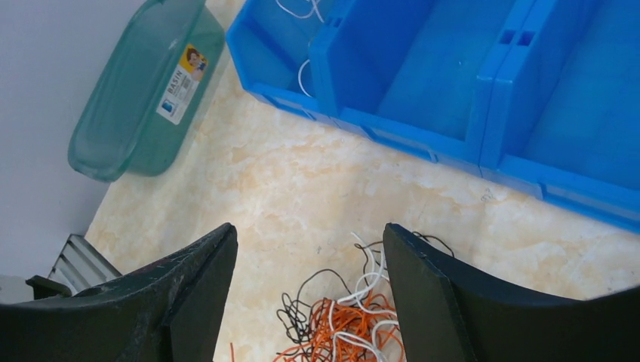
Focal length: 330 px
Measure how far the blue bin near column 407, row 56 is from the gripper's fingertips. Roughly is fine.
0.29 metres
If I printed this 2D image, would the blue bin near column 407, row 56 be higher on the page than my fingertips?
yes
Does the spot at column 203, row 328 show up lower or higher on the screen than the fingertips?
lower
